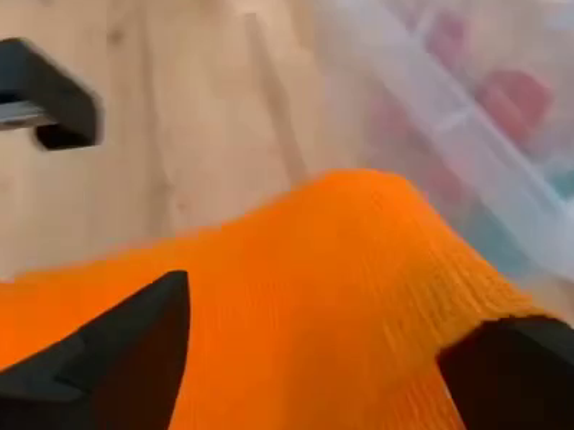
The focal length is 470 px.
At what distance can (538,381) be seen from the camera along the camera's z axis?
0.232ft

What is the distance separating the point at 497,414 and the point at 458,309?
20 mm

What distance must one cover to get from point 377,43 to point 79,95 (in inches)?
5.23

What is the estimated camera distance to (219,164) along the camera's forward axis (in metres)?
0.37

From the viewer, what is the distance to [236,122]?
0.39 metres

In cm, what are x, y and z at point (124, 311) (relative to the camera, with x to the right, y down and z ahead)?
(-2.8, 1.7, 7.9)

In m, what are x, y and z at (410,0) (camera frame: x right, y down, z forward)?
(0.059, -0.103, 0.226)

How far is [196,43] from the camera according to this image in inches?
16.64

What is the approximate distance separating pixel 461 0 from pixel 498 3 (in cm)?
1.7

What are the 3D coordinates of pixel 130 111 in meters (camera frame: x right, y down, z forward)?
(-0.135, -0.089, 0.395)

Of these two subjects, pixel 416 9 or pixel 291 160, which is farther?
pixel 291 160

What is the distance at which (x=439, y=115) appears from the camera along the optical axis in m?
0.20

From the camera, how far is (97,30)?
0.43 metres

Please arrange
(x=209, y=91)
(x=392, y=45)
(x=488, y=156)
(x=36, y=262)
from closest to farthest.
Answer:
(x=488, y=156), (x=392, y=45), (x=36, y=262), (x=209, y=91)

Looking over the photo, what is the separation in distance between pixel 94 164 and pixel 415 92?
27.1 centimetres

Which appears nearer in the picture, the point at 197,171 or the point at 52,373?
the point at 52,373

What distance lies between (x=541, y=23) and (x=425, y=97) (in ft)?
0.23

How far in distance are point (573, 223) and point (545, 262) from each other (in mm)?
18

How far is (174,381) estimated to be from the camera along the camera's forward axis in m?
0.09

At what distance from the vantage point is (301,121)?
383 millimetres

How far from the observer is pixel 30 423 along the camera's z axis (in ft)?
0.14

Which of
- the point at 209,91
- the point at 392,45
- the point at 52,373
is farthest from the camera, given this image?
the point at 209,91

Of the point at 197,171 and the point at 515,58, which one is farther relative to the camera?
the point at 197,171
